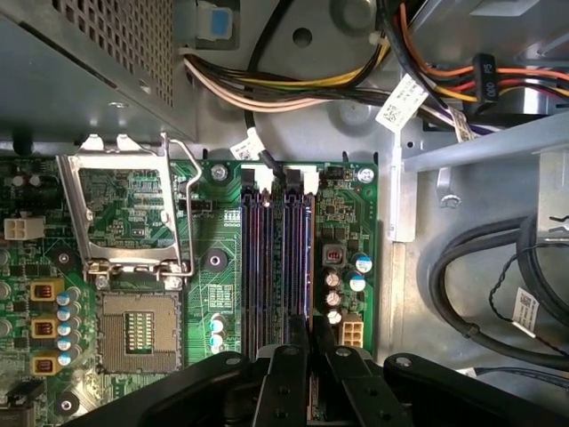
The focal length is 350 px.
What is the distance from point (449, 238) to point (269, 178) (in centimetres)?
10.6

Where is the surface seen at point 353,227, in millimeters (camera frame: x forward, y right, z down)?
(177, 34, 5)

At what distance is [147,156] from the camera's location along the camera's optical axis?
0.481 feet

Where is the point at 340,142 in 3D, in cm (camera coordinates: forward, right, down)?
(18.4, 2.9, -3.9)

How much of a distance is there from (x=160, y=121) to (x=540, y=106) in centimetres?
18.4

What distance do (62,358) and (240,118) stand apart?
14.6 cm

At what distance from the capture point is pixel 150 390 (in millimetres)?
86

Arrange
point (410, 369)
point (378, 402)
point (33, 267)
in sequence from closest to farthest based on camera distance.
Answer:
1. point (378, 402)
2. point (410, 369)
3. point (33, 267)

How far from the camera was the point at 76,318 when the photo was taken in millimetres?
174

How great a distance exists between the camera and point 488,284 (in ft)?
0.636

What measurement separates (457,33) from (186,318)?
174 millimetres

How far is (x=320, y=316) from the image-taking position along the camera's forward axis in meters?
0.161

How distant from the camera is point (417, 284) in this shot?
0.193 m

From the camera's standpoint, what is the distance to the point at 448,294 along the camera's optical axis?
0.641ft

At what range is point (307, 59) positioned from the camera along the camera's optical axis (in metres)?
0.180

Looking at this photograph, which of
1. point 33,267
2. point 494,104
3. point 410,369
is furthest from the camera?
point 33,267

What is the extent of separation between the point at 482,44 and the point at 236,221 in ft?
0.434

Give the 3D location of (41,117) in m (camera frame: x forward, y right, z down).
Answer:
(0.123, -0.086, -0.035)

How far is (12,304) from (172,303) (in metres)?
0.080

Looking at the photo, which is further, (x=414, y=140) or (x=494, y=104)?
(x=414, y=140)

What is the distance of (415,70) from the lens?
133 mm

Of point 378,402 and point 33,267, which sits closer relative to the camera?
point 378,402
